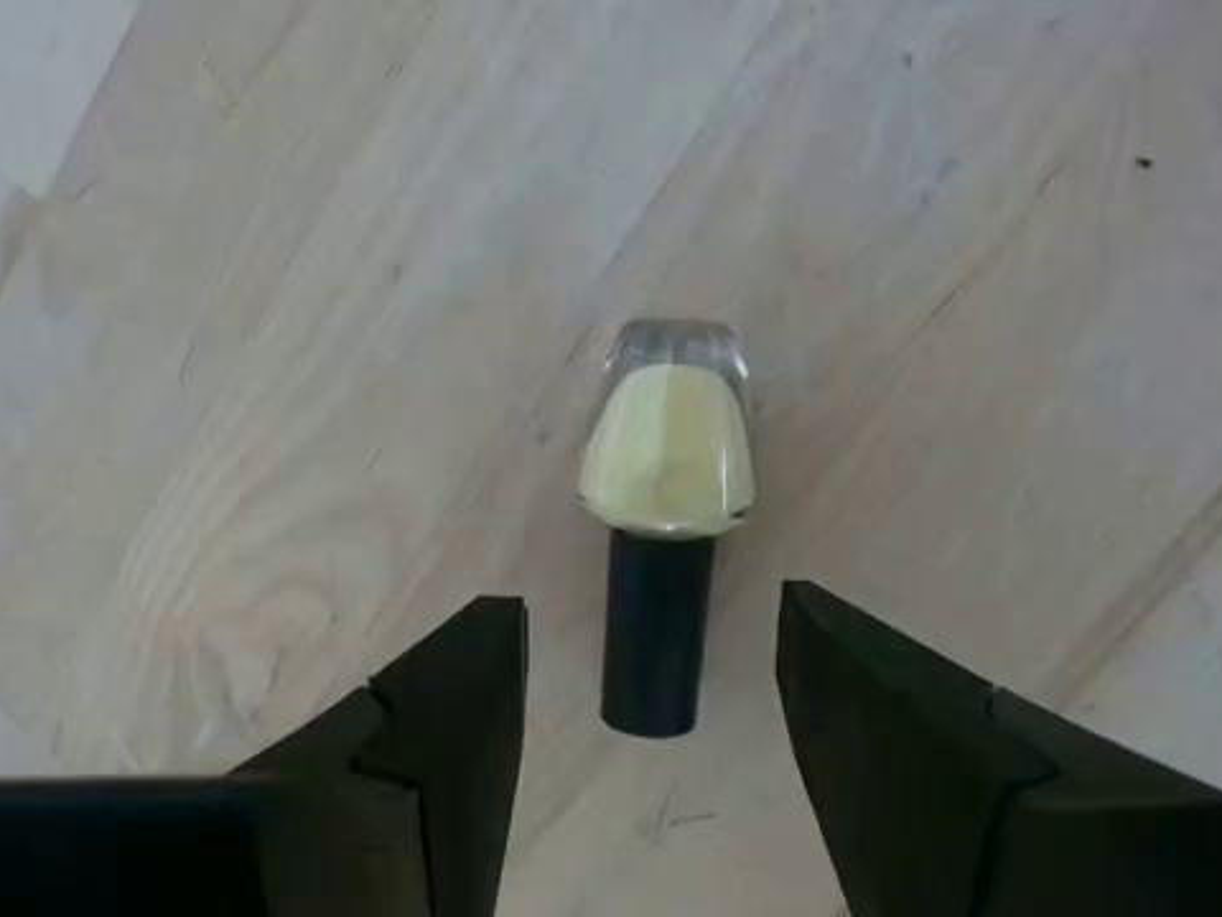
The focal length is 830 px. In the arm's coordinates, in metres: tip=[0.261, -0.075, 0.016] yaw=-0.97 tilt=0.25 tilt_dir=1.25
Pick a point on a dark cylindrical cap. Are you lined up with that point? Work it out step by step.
Dark cylindrical cap: pixel (655, 638)
Spot straight below the gripper: (654, 579)
Gap right in the image ≈ 0.000 m
Gap up in the image ≈ -0.009 m
Image right, in the arm's axes = (cos(yaw), sin(yaw)) = (cos(-0.97), sin(-0.97)) = (0.565, -0.825)
Image up, in the arm's axes = (-sin(yaw), cos(yaw)) = (0.825, 0.565)
Move = gap right * image right + gap up * image up = 0.000 * (0.565, -0.825) + (-0.009) * (0.825, 0.565) = (-0.007, -0.005) m
Target = tip + move = (0.261, -0.075) + (-0.007, -0.005) = (0.254, -0.080) m
Length of the move = sqrt((-0.007)^2 + (-0.005)^2) = 0.009 m
Lined up (within 0.02 m)? 0.009 < 0.02, so yes
